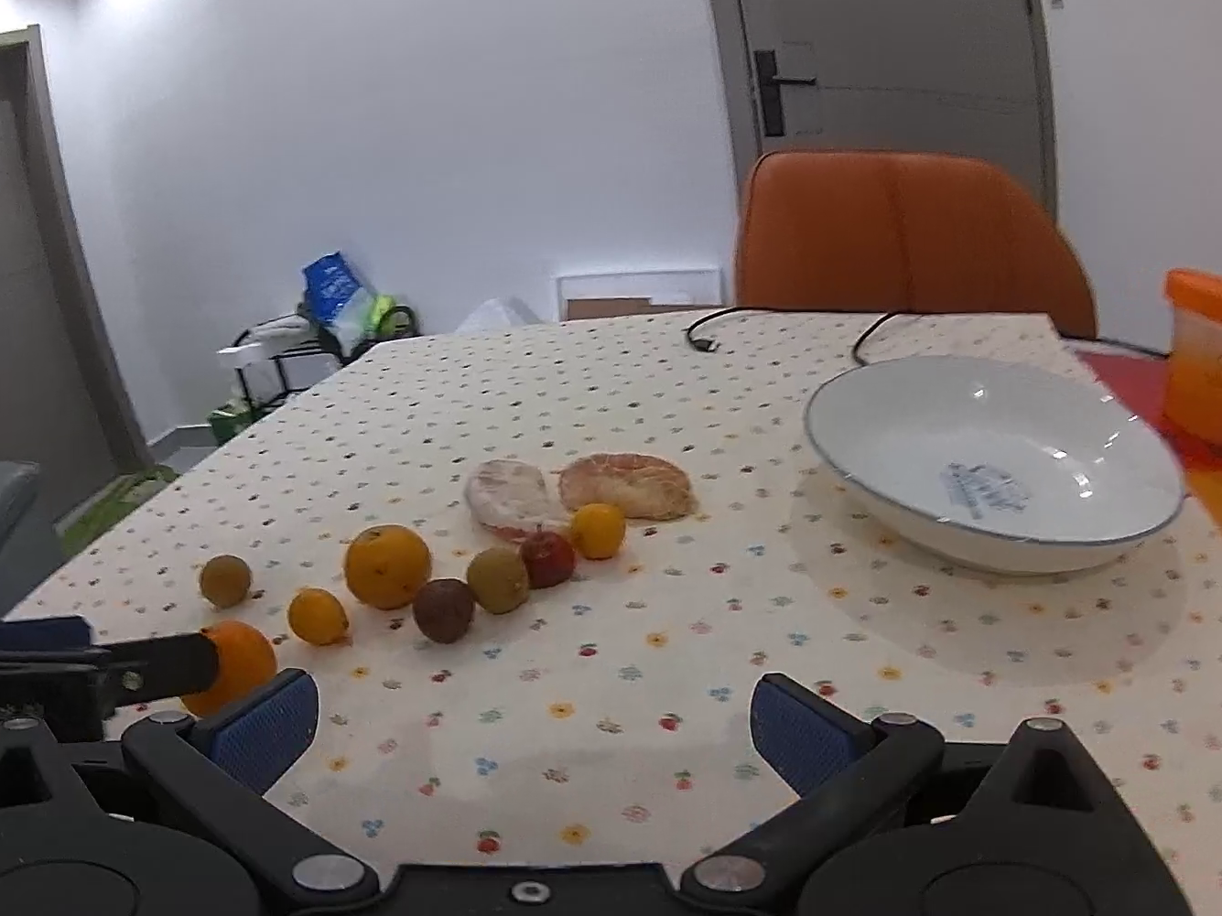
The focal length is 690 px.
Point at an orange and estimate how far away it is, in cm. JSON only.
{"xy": [386, 563], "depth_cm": 28.9}
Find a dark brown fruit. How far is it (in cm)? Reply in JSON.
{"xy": [443, 608], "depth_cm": 26.8}
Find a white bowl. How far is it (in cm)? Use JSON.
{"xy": [1012, 468], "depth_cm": 30.3}
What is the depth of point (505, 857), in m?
0.183
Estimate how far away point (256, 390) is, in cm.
227.9
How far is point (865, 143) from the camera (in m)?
1.378
